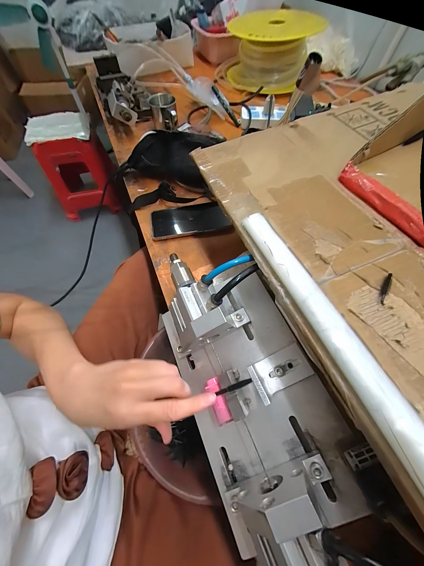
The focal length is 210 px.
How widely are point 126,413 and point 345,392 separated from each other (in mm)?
181

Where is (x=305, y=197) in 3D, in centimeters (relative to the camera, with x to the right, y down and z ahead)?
(12.0, -11.1, 26.8)

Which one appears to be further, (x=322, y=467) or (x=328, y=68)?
(x=328, y=68)

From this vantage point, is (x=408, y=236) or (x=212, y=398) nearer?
(x=212, y=398)

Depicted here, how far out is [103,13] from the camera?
3.398 ft

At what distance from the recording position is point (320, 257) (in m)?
0.222

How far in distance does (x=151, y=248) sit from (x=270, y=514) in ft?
1.272

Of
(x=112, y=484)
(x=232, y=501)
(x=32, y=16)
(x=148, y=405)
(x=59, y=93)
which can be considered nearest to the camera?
(x=148, y=405)

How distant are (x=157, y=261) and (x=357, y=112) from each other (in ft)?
1.424

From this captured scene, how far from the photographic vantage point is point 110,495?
30.9 cm

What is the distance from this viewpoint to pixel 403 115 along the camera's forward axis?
25.0cm

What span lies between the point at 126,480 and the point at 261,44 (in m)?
1.107

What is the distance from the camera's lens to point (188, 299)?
0.250 meters

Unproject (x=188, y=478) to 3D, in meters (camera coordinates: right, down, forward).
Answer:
(-0.045, 0.375, 0.404)

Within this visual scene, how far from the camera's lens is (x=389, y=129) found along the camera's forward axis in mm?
254

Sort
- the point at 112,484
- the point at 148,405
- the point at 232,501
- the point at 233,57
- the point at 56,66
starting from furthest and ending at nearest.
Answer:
1. the point at 56,66
2. the point at 233,57
3. the point at 112,484
4. the point at 232,501
5. the point at 148,405

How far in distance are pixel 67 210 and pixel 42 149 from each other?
1.184ft

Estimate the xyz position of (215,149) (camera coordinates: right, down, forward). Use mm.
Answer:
(5, -216, 335)

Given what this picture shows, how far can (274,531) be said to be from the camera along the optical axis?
16.2cm

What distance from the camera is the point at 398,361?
17.1 cm

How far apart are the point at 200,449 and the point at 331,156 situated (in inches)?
22.69

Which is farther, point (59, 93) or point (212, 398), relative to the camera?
point (59, 93)

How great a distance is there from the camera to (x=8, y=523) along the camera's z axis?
183 mm
